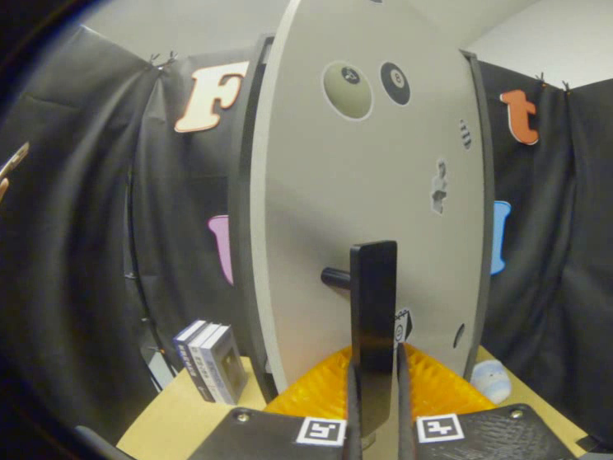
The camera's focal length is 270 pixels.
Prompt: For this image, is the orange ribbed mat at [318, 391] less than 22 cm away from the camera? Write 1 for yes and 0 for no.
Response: 1

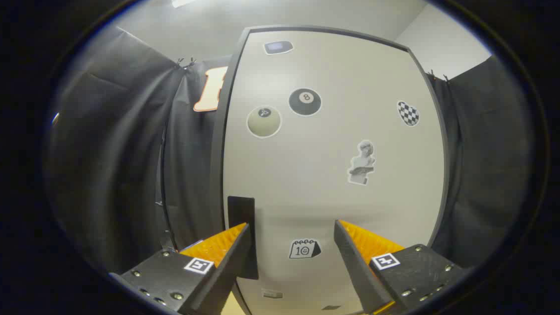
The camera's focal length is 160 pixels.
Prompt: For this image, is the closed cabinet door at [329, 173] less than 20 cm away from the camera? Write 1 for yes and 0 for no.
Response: 1

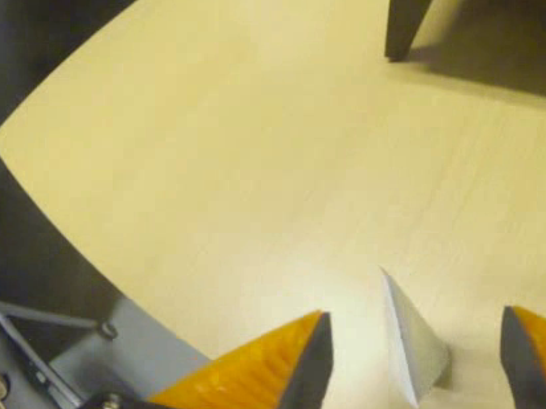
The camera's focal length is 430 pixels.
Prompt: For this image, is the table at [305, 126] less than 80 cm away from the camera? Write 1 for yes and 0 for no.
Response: 1

